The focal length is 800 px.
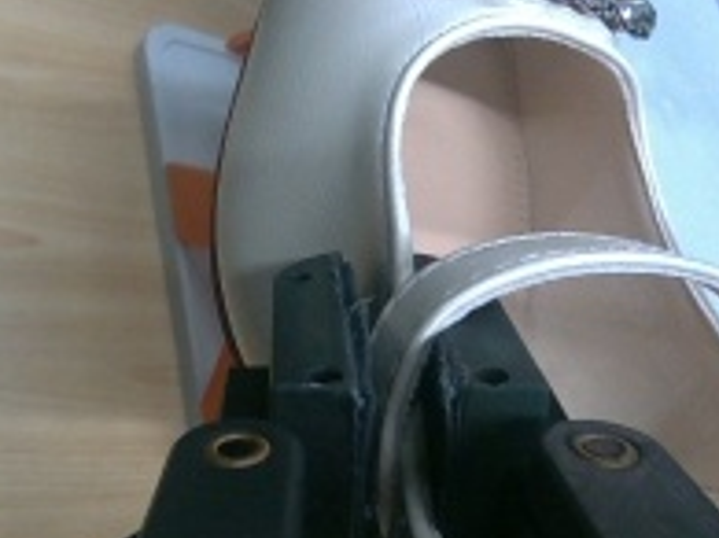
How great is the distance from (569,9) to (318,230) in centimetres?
9.5

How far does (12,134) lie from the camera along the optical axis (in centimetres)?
31.9

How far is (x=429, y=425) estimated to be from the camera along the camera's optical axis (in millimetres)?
86

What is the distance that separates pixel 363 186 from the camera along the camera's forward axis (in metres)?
0.137

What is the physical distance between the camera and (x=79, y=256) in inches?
12.39

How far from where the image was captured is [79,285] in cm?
30.9

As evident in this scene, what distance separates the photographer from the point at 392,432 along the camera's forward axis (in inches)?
3.43

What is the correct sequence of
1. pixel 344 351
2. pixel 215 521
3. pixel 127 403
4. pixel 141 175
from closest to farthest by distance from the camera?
pixel 215 521 < pixel 344 351 < pixel 127 403 < pixel 141 175

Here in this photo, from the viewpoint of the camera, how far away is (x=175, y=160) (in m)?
0.353

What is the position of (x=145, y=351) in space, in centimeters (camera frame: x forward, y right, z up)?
(31.5, -8.6, -3.3)

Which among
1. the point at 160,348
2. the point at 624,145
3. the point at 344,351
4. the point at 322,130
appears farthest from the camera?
the point at 160,348

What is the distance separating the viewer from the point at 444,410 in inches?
3.20

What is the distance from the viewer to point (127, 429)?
295 mm

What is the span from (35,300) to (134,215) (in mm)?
64

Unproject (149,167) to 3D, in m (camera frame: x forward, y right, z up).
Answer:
(0.357, -0.095, 0.046)

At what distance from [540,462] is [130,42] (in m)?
0.357

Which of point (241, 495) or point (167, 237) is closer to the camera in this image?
point (241, 495)

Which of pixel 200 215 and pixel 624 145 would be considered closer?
pixel 624 145

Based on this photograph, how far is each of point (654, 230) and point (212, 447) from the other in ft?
0.463

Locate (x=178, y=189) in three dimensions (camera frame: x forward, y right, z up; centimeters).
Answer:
(34.0, -7.8, 3.4)

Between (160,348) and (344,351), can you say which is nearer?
(344,351)

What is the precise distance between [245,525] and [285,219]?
3.02 inches

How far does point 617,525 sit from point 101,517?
248 mm
